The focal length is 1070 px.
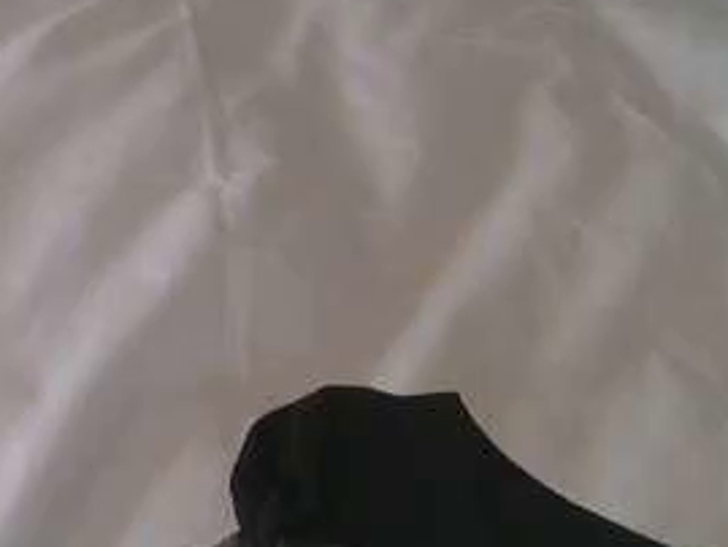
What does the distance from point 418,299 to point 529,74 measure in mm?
328

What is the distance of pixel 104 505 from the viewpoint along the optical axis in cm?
32.9

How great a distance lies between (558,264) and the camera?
55.3 centimetres

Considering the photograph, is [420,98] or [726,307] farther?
[420,98]

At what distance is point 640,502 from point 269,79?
1.162ft

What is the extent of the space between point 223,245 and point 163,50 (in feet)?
0.711

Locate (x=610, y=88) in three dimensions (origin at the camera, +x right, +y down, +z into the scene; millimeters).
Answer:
(170, -130, 794)

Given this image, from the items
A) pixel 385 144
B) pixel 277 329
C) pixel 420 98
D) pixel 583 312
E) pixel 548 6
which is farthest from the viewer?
pixel 548 6

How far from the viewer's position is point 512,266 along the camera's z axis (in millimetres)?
540

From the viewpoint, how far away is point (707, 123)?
782mm

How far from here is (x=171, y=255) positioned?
45.9cm

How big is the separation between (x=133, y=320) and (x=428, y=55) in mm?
401

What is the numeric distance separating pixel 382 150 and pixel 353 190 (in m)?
0.060

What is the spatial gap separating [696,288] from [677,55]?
37.3 cm

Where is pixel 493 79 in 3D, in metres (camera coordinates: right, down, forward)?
(0.085, -0.129, 0.744)

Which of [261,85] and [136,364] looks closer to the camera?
[136,364]

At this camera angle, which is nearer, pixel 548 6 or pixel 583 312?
pixel 583 312

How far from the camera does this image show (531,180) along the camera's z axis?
627mm

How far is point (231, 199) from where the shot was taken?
0.511 metres

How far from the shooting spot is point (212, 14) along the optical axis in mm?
721

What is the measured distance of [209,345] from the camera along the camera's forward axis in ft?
1.361

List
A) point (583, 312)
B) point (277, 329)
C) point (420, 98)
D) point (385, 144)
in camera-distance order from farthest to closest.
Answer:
point (420, 98) > point (385, 144) > point (583, 312) > point (277, 329)

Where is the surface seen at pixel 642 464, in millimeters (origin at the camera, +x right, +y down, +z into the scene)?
(106, 74, 430)
